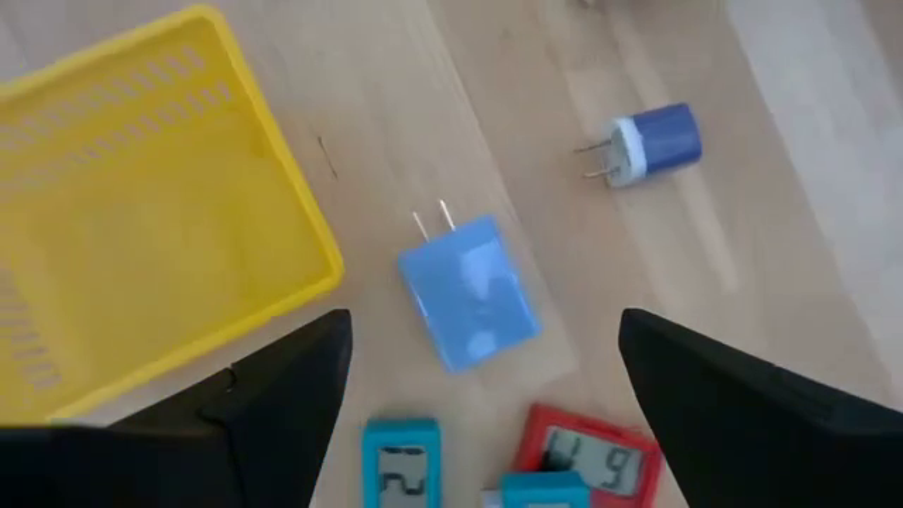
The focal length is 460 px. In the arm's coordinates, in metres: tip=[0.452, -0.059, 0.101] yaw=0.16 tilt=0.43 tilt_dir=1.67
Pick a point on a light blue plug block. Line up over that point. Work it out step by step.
Light blue plug block: pixel (469, 295)
Going straight down, the gripper lands at: (470, 309)
Error right in the image ~ 0.000 m
Error up in the image ~ 0.005 m
Image right, in the arm's axes = (cos(yaw), sin(yaw)) = (cos(0.16), sin(0.16)) = (0.987, 0.159)
Image up, in the arm's axes = (-sin(yaw), cos(yaw)) = (-0.159, 0.987)
Move = error right * image right + error up * image up = 0.000 * (0.987, 0.159) + 0.005 * (-0.159, 0.987) = (-0.001, 0.005) m
New position = tip + move = (0.452, -0.059) + (-0.001, 0.005) = (0.451, -0.054) m
Length of the move = sqrt((-0.001)**2 + 0.005**2) = 0.005 m
Lined up before the move (within 0.02 m)? 0.005 < 0.02, so yes
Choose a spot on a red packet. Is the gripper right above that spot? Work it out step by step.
Red packet: pixel (591, 455)
Going straight down, the gripper lands at: (470, 309)
Error right in the image ~ 0.057 m
Error up in the image ~ -0.068 m
Image right, in the arm's axes = (cos(yaw), sin(yaw)) = (cos(0.16), sin(0.16)) = (0.987, 0.159)
Image up, in the arm's axes = (-sin(yaw), cos(yaw)) = (-0.159, 0.987)
Move = error right * image right + error up * image up = 0.057 * (0.987, 0.159) + (-0.068) * (-0.159, 0.987) = (0.067, -0.058) m
New position = tip + move = (0.452, -0.059) + (0.067, -0.058) = (0.519, -0.117) m
Length of the move = sqrt(0.067**2 + (-0.058)**2) = 0.089 m
Lined up (within 0.02 m)? 0.089 >= 0.02, so no
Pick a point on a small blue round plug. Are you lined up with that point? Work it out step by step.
Small blue round plug: pixel (652, 146)
Going straight down, the gripper lands at: (470, 309)
Error right in the image ~ 0.079 m
Error up in the image ~ 0.070 m
Image right, in the arm's axes = (cos(yaw), sin(yaw)) = (cos(0.16), sin(0.16)) = (0.987, 0.159)
Image up, in the arm's axes = (-sin(yaw), cos(yaw)) = (-0.159, 0.987)
Move = error right * image right + error up * image up = 0.079 * (0.987, 0.159) + 0.070 * (-0.159, 0.987) = (0.067, 0.082) m
New position = tip + move = (0.452, -0.059) + (0.067, 0.082) = (0.519, 0.023) m
Length of the move = sqrt(0.067**2 + 0.082**2) = 0.106 m
Lined up (within 0.02 m)? 0.106 >= 0.02, so no
